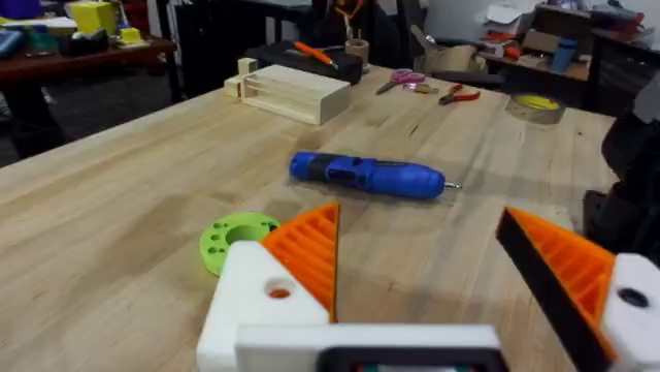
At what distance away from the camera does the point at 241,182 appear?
0.512 metres

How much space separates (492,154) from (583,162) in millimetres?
147

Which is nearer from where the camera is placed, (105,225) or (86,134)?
(105,225)

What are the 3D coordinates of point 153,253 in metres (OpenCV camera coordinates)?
(-0.181, 0.066, 0.390)

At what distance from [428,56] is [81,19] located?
4.318ft

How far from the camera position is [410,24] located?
4.712 feet

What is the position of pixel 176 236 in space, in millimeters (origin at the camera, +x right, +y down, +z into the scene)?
(-166, 51, 415)

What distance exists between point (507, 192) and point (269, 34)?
104.23 inches

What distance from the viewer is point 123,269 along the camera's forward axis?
0.371 metres

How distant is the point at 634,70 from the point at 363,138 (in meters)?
1.219

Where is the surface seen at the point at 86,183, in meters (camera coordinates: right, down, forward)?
(-0.313, -0.008, 0.488)

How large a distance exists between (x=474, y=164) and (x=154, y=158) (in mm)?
488

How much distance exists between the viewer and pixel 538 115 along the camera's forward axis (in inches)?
29.32

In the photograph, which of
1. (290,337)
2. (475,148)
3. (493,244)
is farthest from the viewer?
(475,148)

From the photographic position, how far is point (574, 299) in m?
0.141

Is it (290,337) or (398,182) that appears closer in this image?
(290,337)

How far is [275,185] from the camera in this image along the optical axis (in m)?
0.509

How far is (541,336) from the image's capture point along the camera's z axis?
335 mm

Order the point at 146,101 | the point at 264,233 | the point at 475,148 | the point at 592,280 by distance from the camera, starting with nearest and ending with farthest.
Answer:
the point at 592,280, the point at 264,233, the point at 475,148, the point at 146,101

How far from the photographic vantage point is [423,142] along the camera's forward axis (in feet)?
2.132

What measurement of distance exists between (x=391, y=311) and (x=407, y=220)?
14.4cm

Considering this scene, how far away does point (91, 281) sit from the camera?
0.355 m

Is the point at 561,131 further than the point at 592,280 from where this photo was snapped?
Yes
